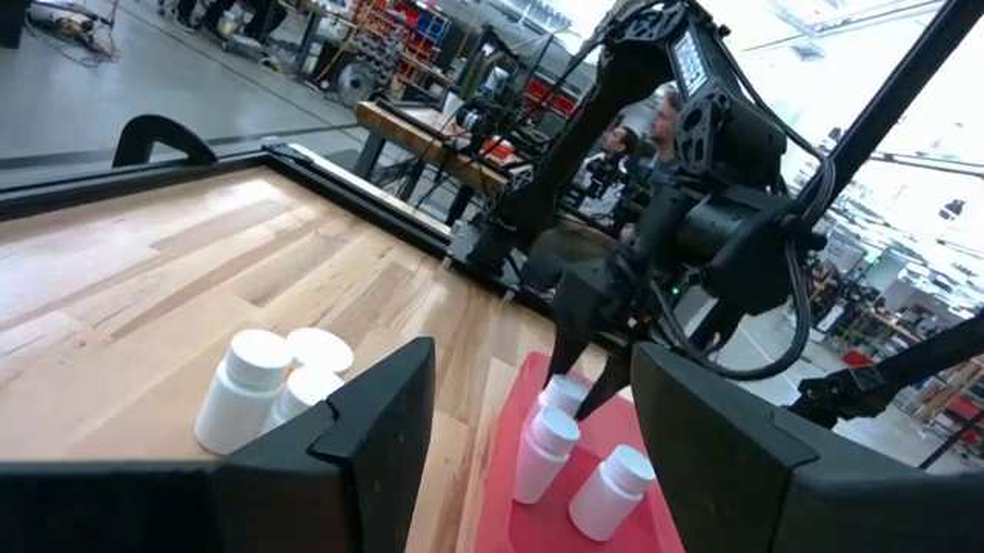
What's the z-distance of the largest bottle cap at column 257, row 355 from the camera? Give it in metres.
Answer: Maybe 0.285 m.
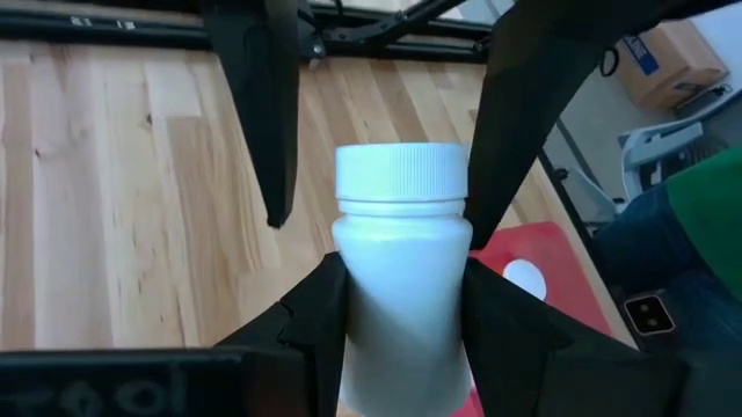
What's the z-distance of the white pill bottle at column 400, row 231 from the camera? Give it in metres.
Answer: Maybe 0.088 m.
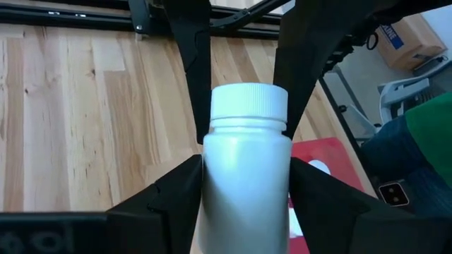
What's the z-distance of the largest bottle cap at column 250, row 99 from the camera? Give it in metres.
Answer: Maybe 0.090 m.
